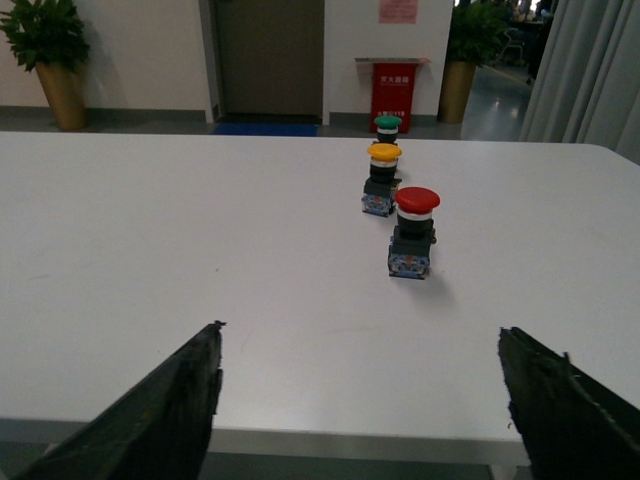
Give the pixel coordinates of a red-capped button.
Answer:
(412, 231)
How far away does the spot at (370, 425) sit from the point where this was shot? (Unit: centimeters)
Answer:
It's roughly 23.9 centimetres from the lens.
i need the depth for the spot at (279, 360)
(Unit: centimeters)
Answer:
It's about 28.3 centimetres away.
